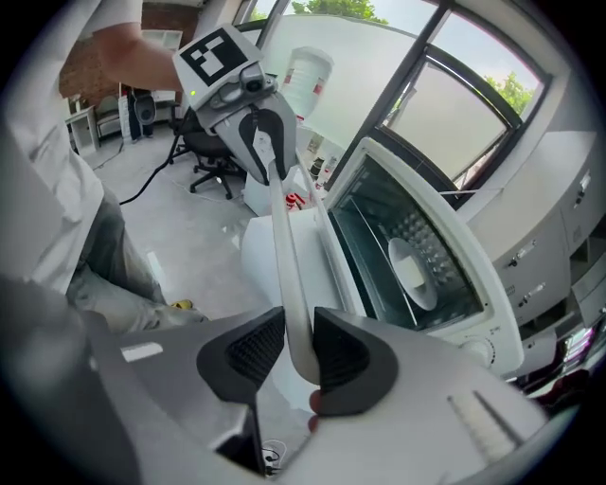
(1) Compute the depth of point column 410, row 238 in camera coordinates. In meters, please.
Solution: 0.362 m.
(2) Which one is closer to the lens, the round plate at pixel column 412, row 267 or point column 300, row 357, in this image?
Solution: Point column 300, row 357.
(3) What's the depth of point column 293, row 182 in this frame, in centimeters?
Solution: 123.8 cm.
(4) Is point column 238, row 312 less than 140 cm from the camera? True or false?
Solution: True.
